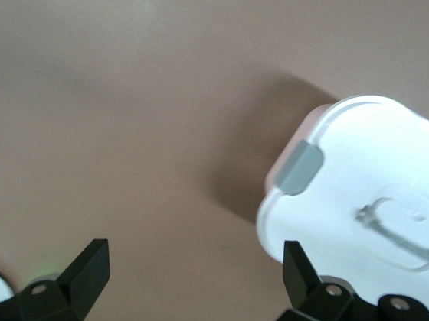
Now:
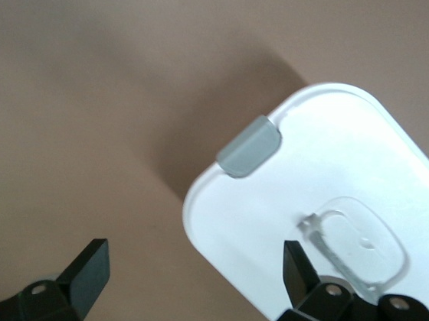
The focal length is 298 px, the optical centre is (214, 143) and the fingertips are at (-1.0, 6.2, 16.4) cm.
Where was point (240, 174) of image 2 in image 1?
[298, 191]
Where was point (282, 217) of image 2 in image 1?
[341, 215]
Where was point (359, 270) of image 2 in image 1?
[419, 240]
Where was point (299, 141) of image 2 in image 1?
[339, 151]
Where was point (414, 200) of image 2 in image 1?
out of view
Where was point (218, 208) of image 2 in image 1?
[287, 222]
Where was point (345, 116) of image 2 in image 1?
[373, 121]
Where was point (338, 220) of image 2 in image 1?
[389, 205]
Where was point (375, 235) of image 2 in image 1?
[424, 208]
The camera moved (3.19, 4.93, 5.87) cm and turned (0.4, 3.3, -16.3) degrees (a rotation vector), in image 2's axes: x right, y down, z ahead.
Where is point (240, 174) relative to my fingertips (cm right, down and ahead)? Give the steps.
In image 1: (298, 191)
Lens distortion: small
With the camera's turn undone = (298, 191) rotated by (-0.4, -3.3, 16.3) degrees = (263, 211)
Shift in y = 211 - 174 = 37 px
Pixels from centre = 211 - 143 = 68 px
Depth = (focal length * move down - pixels from centre * move ahead) / shift = (298 * 4.93 - 68 * 5.87) / 37 = (1469.14 - 399.16) / 37 = 1069.98 / 37 = 28.9 cm
Right of the camera = (x - centre x) * depth / focal length = (240 - 214) * 28.9 / 298 = 2.5 cm
Down from the camera = (y - centre y) * depth / focal length = (174 - 143) * 28.9 / 298 = 3.0 cm
From the fingertips = (right, down, depth) - fingertips = (2.5, 3.0, 28.9) - (-1.0, 6.2, 16.4) = (3.5, -3.2, 12.5) cm
If I closed now, would that point be between the fingertips? no
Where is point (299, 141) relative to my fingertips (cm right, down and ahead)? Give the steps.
In image 1: (339, 151)
Lens distortion: small
With the camera's turn undone = (339, 151) rotated by (-0.4, -3.3, 16.3) degrees = (312, 185)
Shift in y = 185 - 141 = 44 px
Pixels from centre = 185 - 143 = 42 px
Depth = (focal length * move down - pixels from centre * move ahead) / shift = (298 * 4.93 - 42 * 5.87) / 44 = (1469.14 - 246.54) / 44 = 1222.6 / 44 = 27.8 cm
Right of the camera = (x - centre x) * depth / focal length = (299 - 214) * 27.8 / 298 = 7.9 cm
Down from the camera = (y - centre y) * depth / focal length = (141 - 143) * 27.8 / 298 = -0.2 cm
From the fingertips = (right, down, depth) - fingertips = (7.9, -0.2, 27.8) - (-1.0, 6.2, 16.4) = (8.9, -6.4, 11.4) cm
If I closed now, would that point be between the fingertips? no
